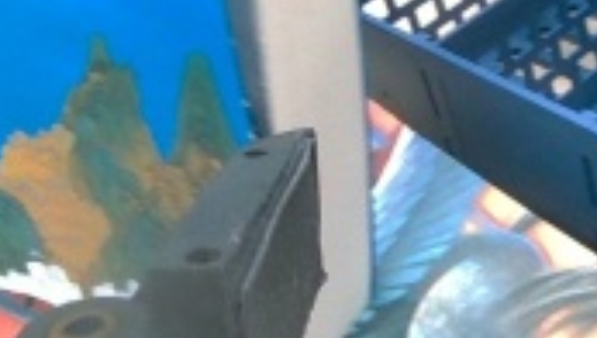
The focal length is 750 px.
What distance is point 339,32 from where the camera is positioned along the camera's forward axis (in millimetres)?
182

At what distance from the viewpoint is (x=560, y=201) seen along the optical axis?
24.4 cm

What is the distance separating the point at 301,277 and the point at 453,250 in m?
0.137

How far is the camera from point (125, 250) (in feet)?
0.786

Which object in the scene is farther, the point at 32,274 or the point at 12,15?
the point at 32,274

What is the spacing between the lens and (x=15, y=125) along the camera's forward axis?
0.239 metres

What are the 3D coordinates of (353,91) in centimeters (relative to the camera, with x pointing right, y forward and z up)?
(1.4, 19.1, 2.0)

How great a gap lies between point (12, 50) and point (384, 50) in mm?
136

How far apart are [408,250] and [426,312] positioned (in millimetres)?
24

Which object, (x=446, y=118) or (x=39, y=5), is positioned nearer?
(x=39, y=5)

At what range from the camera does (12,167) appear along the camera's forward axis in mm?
251

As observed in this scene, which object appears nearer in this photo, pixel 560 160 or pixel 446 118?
pixel 560 160

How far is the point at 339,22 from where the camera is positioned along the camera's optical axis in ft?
0.595

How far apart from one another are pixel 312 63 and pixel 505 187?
0.126m

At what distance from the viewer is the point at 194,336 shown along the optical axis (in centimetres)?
7.4

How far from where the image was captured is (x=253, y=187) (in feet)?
0.286

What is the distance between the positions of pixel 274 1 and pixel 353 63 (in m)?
0.029

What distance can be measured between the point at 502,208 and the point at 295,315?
0.483 feet

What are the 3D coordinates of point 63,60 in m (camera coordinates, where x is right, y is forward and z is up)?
(-0.060, 0.213, 0.029)

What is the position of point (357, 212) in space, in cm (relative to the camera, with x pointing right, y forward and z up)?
(1.6, 20.4, -1.2)

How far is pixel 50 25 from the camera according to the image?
0.210 meters
